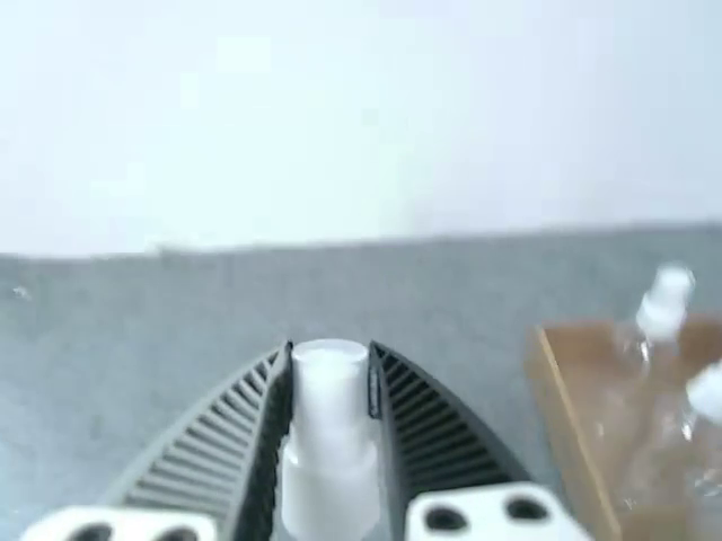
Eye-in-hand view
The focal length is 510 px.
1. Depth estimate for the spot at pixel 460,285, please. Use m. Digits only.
0.475
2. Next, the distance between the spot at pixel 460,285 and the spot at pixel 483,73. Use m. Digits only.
0.187
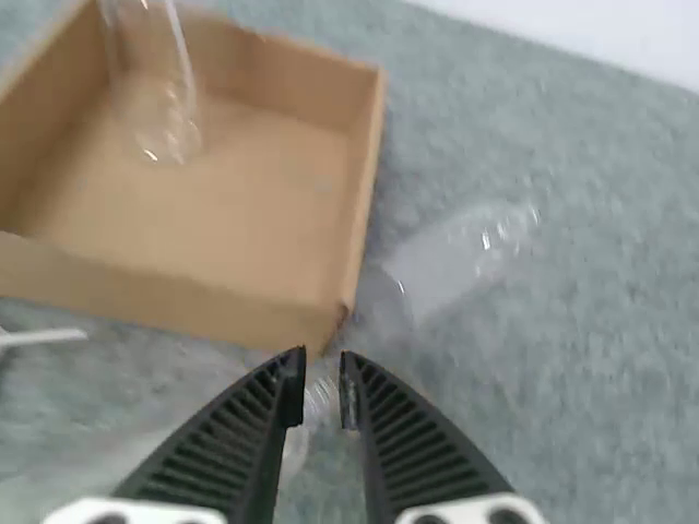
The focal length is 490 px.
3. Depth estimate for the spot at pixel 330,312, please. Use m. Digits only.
0.192
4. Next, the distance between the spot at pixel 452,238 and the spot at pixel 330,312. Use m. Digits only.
0.117
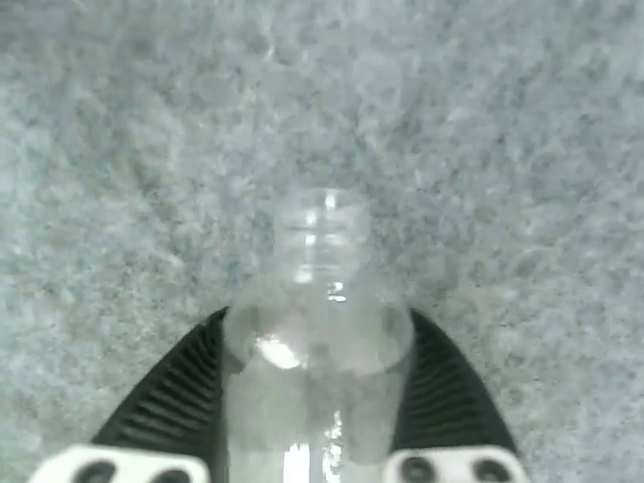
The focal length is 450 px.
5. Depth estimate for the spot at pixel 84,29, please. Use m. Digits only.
0.095
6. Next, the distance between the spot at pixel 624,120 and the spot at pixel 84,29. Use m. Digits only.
0.123
